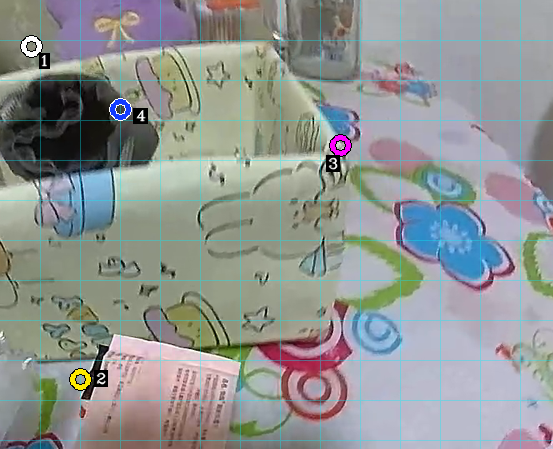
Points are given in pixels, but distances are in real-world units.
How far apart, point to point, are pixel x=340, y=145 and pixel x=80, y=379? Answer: 15.0 centimetres.
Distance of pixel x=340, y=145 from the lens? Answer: 17.9 centimetres.
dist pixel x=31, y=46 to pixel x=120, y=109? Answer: 44.9 centimetres.
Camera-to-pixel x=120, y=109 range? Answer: 20.8 centimetres.
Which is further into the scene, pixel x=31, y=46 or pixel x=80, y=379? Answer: Pixel x=31, y=46.
